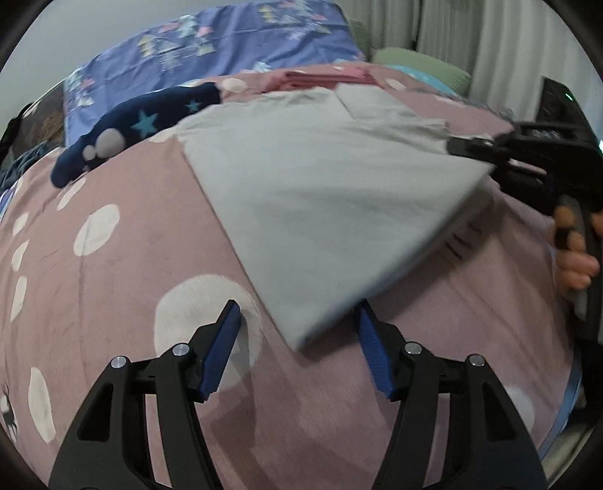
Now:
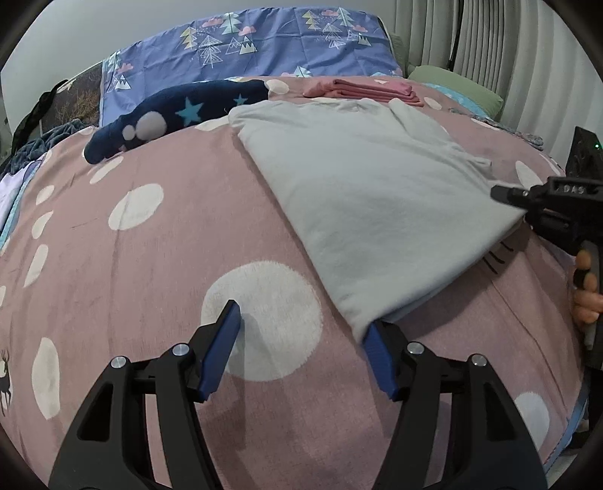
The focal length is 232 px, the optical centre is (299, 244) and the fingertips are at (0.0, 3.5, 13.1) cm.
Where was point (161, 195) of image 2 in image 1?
[118, 216]
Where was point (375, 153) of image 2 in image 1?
[315, 144]
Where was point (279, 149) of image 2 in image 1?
[221, 156]
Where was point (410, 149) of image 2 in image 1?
[355, 133]
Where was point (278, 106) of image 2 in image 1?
[224, 110]
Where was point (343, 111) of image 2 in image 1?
[290, 104]
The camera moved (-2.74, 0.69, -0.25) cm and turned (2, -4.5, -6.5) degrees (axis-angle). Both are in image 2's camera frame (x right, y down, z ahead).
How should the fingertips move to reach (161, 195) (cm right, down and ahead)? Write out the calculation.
Same point in image 1: (118, 216)
Lens distortion: too large to triangulate
Depth by eye ~ 19.1 cm
Right of the camera ~ -13.3 cm
Down from the camera ~ -4.8 cm
From the fingertips = (right, down, depth) - fingertips = (-13.3, -4.8, 19.1) - (0.0, 3.5, 13.1) = (-13.3, -8.3, 6.0) cm
Between the fingers? no
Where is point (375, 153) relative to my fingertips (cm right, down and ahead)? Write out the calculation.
Same point in image 1: (315, 144)
Lens distortion: too large to triangulate
Depth by eye ~ 18.5 cm
Right of the camera ~ 6.7 cm
Down from the camera ~ -8.0 cm
From the fingertips = (right, down, depth) - fingertips = (6.7, -8.0, 18.5) - (0.0, 3.5, 13.1) = (6.7, -11.5, 5.4) cm
Between the fingers? no
